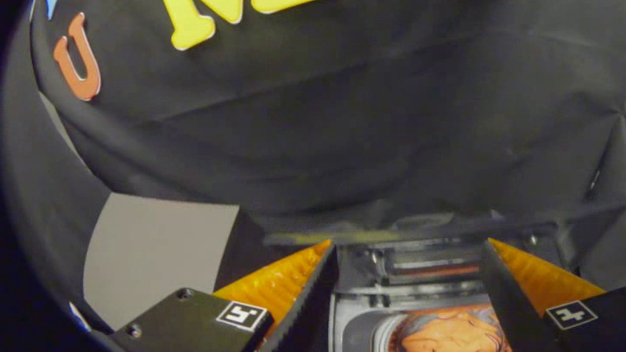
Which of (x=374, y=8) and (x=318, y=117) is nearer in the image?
(x=374, y=8)

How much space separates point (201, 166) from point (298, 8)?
0.593 metres

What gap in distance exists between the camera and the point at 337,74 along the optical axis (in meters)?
0.514

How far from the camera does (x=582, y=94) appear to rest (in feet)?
1.104

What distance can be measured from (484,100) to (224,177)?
0.742 meters

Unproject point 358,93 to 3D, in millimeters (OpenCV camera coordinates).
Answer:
(88, -193, 542)

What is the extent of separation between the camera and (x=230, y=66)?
1.742ft

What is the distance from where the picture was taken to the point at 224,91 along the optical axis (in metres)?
0.591

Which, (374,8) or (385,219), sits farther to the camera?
(385,219)

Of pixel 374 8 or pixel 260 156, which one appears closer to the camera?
pixel 374 8

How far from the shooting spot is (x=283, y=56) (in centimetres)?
49.6

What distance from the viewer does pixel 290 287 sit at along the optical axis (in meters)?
0.113

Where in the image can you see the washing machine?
(423, 350)

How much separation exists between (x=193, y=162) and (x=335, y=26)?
2.035 ft

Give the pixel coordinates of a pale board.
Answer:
(154, 255)

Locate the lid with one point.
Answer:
(427,260)

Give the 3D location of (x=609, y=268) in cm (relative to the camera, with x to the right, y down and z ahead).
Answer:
(74.1, 35.8, 38.5)

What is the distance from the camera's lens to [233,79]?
0.561m

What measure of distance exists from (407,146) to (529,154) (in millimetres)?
308

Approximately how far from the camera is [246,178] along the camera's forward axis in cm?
80.6
